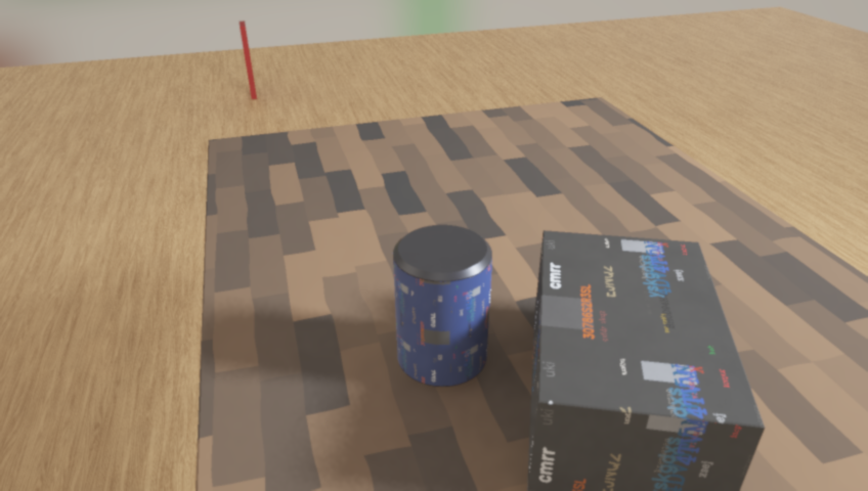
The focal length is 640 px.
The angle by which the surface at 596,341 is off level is 0°.
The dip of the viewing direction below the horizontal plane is 33°.
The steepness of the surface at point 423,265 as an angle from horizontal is 2°.
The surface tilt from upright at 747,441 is 0°.
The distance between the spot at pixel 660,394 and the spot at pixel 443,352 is 16.3 cm.
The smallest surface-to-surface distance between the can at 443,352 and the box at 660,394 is 3.7 cm.
